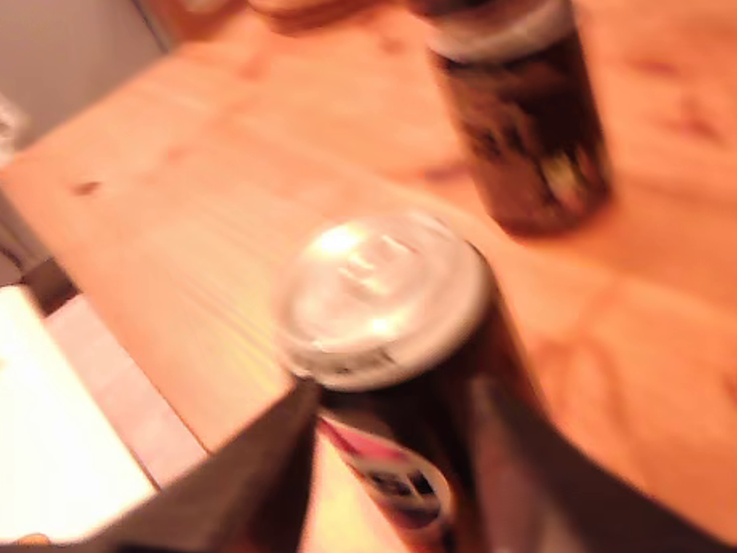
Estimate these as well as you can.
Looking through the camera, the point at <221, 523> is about 8.3 centimeters away.
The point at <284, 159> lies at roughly 52.4 centimeters from the camera.
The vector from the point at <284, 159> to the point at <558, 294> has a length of 26.6 centimeters.
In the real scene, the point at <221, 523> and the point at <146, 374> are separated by 33.4 centimeters, point to point.
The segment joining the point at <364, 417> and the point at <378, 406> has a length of 0.6 centimeters.
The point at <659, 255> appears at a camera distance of 31.4 centimeters.
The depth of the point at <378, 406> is 17.8 centimeters.
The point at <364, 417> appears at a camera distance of 18.1 centimeters.
